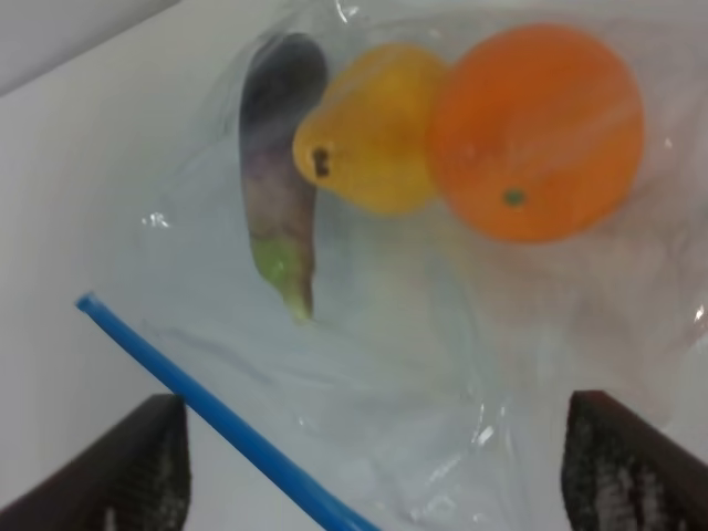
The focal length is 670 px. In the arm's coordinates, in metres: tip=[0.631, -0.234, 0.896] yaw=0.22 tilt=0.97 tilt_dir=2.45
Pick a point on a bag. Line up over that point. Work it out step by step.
Bag: pixel (365, 364)
Where the gripper would land: (658, 461)
Offset right in the image ≈ -0.129 m
Offset up in the image ≈ 0.048 m
Image right, in the arm's axes = (cos(yaw), sin(yaw)) = (cos(0.22), sin(0.22)) = (0.976, 0.218)
Image up, in the arm's axes = (-sin(yaw), cos(yaw)) = (-0.218, 0.976)
Move = offset right × image right + offset up × image up = -0.129 × (0.976, 0.218) + 0.048 × (-0.218, 0.976) = (-0.136, 0.019) m
New position = tip + move = (0.631, -0.234) + (-0.136, 0.019) = (0.495, -0.215) m
Length of the move = √((-0.136)² + 0.019²) = 0.137 m
Lined up before the move (within 0.02 m)? 0.137 ≥ 0.02, so no
